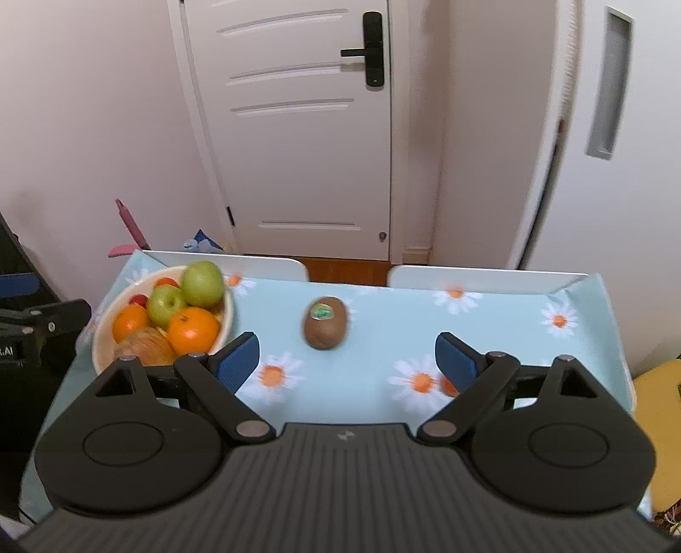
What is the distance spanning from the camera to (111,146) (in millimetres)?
758

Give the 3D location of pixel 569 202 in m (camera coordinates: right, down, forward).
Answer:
(0.309, -0.080, 0.351)

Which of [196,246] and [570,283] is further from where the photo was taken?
[196,246]

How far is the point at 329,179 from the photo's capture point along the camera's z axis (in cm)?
129.4

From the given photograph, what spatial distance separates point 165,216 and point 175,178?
166 millimetres

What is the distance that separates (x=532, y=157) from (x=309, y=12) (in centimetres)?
95.1

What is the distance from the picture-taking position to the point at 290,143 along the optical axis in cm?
120.6

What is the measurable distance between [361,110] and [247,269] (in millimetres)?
886

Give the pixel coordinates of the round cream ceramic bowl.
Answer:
[228,317]

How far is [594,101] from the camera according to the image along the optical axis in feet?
0.835

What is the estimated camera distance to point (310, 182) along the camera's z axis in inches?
51.78

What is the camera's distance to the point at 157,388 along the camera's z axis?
76mm

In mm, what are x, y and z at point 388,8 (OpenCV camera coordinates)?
(147, -838, 798)

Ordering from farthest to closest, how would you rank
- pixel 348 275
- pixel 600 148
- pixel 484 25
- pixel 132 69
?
pixel 348 275
pixel 132 69
pixel 484 25
pixel 600 148

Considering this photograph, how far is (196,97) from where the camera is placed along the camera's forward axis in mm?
1083

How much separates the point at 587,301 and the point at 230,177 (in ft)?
4.560

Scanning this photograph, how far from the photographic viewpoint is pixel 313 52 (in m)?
0.946

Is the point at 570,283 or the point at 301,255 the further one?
the point at 301,255
